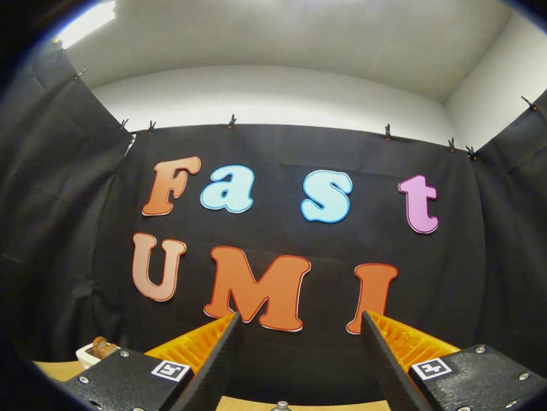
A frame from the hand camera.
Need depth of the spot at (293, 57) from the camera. Along the camera's viewing axis, the spot at (293, 57) is 1.720 m out.
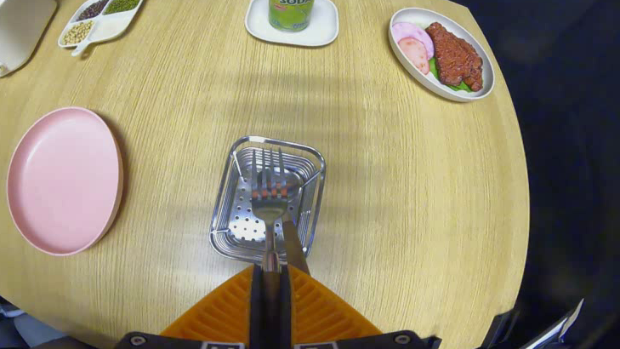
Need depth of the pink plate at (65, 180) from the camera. Along the camera's viewing axis, the pink plate at (65, 180) is 0.250 m out.
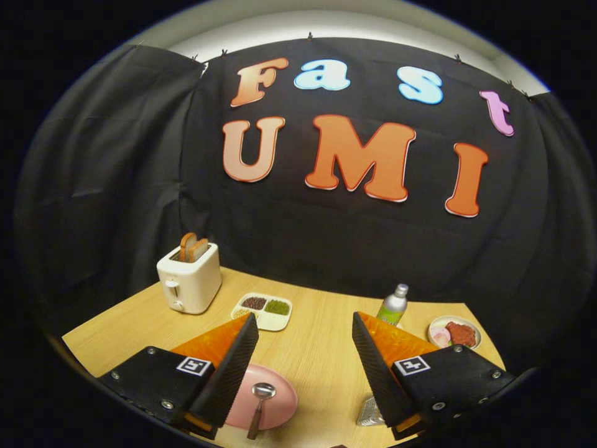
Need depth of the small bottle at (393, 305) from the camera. Along the camera's viewing axis, the small bottle at (393, 305) is 0.382 m out.
